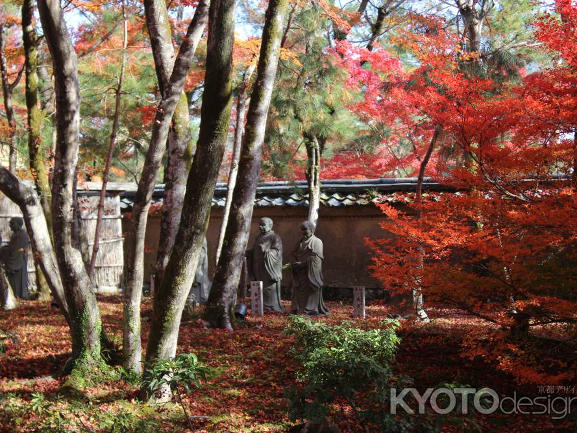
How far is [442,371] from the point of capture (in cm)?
768

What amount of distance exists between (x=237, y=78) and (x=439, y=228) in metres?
9.08

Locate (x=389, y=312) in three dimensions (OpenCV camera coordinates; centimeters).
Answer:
(210, 200, 1237)

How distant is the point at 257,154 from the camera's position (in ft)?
31.7

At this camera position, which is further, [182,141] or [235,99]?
[235,99]

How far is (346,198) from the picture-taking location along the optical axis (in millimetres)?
15189

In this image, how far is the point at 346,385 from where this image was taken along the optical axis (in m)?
5.16

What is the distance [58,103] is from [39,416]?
3.01 m

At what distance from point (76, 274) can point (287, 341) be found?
3.84 meters

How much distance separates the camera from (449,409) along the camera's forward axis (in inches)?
222

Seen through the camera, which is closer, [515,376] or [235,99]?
[515,376]

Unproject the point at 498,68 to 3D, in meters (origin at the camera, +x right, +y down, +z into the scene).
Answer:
(3.80, -2.68, 10.82)

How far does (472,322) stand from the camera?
11126mm

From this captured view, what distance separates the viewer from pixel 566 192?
702 cm

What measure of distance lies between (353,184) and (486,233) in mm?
8752

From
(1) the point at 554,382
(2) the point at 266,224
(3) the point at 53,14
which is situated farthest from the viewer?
(2) the point at 266,224

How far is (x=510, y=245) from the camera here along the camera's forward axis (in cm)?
672

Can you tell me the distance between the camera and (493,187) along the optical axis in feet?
24.1

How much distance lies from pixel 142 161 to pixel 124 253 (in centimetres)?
507

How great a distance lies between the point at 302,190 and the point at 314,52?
367 centimetres

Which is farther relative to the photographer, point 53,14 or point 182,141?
point 182,141

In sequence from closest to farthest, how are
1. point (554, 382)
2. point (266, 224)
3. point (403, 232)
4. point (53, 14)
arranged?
point (53, 14) < point (554, 382) < point (403, 232) < point (266, 224)

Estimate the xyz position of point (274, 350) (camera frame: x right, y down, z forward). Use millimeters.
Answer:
(-209, 1948, 8646)
